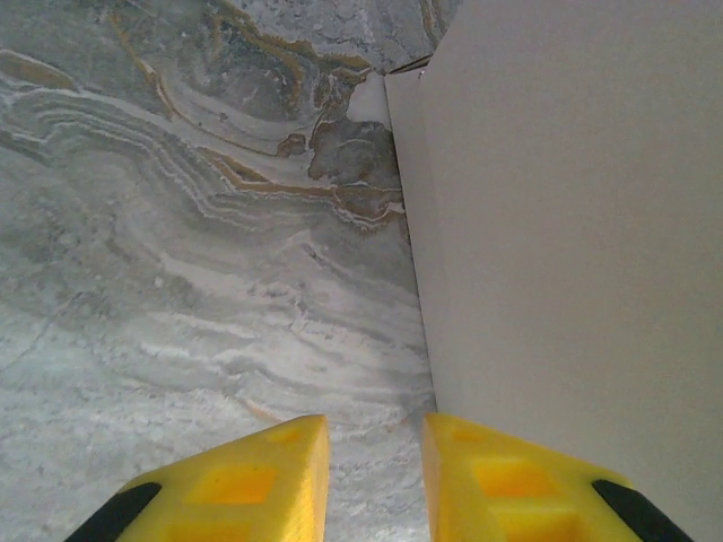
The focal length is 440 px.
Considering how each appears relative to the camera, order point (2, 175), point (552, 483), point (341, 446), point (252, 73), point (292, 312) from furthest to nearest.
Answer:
point (341, 446), point (292, 312), point (252, 73), point (2, 175), point (552, 483)

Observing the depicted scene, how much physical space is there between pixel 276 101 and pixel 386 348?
0.098 meters

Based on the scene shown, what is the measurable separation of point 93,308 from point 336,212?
0.253ft

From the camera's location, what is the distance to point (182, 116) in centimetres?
12.0

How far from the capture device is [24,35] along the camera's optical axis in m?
0.099

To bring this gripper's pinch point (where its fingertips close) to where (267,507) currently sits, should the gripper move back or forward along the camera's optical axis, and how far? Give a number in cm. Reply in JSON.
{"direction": "back", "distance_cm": 3.5}

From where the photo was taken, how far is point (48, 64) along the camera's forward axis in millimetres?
102

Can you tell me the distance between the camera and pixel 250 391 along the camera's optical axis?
0.147m

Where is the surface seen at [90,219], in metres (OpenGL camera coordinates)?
(-0.071, 0.013, -0.113)

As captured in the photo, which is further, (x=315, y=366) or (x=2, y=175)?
(x=315, y=366)

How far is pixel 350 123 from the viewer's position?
14.7 cm

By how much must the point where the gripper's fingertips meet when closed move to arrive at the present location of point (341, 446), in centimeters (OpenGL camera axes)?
(-1.1, -3.3, -8.0)

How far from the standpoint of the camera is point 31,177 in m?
0.105

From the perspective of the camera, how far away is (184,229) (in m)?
0.126

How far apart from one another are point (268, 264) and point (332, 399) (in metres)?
0.059

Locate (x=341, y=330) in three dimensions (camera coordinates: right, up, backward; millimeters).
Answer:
(-9, -21, -162)

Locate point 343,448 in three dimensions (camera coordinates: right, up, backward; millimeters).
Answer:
(-9, -70, -174)

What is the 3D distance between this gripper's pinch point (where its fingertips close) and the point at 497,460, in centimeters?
3.1

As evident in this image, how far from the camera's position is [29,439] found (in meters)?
0.116

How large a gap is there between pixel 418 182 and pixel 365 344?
0.064m

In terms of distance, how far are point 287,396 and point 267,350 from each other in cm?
2.0

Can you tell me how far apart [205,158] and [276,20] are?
4.5cm

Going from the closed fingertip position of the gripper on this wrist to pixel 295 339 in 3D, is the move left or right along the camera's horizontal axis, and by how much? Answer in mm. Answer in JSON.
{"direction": "left", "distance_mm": 26}

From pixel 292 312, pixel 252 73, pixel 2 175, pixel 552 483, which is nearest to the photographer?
pixel 552 483

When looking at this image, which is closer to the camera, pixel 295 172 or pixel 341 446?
pixel 295 172

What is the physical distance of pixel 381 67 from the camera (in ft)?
0.488

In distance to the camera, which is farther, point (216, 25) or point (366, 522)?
point (366, 522)
